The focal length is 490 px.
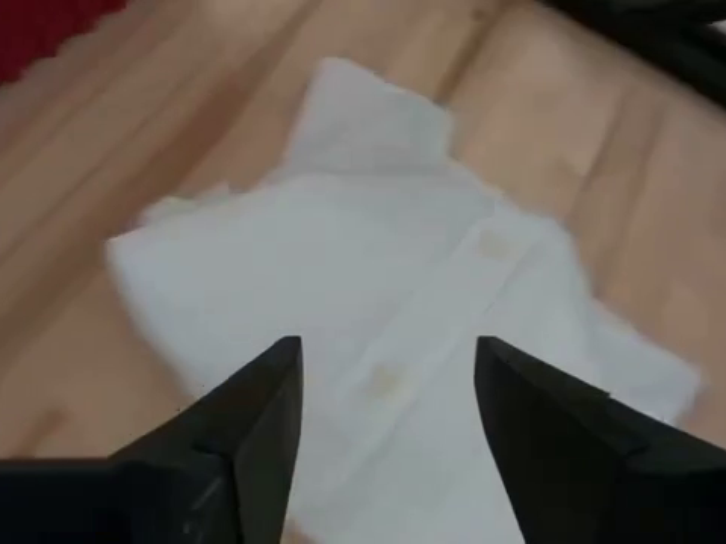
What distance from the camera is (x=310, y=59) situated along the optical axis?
0.387 meters

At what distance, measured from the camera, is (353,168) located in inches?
14.08

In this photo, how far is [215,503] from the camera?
5.5 cm

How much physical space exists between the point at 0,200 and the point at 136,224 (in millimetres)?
83

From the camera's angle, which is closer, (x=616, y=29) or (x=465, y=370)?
(x=465, y=370)

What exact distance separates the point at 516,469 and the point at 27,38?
15.05 inches

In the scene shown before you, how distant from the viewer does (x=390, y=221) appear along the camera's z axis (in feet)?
0.946

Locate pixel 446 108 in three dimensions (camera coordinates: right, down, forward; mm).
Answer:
(67, -132, 396)

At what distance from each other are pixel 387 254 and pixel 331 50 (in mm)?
207

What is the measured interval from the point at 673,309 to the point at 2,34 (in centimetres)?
49.2

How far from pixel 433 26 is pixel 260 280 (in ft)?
0.966

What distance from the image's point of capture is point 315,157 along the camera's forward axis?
1.164 feet

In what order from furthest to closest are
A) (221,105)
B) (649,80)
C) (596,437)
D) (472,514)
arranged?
(649,80), (221,105), (472,514), (596,437)

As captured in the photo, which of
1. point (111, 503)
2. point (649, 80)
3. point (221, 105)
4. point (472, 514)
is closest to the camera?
point (111, 503)

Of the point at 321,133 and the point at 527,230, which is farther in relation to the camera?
the point at 321,133

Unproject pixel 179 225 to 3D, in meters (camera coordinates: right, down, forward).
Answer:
(-0.101, -0.025, 0.266)

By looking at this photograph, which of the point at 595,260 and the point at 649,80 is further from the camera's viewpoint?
the point at 649,80

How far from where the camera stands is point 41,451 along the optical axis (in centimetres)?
25.6

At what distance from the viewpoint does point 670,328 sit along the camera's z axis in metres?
0.363

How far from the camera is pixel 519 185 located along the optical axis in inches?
15.06

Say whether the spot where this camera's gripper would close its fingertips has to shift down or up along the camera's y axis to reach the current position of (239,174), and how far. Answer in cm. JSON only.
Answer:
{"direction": "up", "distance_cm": 8.8}

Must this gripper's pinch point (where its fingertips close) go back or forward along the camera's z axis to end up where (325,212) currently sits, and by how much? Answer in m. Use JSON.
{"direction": "forward", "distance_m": 0.173}

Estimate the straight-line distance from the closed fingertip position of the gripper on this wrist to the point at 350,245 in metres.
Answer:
0.173

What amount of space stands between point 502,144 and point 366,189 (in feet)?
0.507

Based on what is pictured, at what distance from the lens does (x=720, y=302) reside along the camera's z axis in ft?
1.246

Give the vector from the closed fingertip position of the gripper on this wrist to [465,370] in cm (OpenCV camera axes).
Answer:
(4.7, 3.3, 15.6)

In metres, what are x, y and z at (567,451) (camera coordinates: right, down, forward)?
(0.029, 0.026, 0.070)
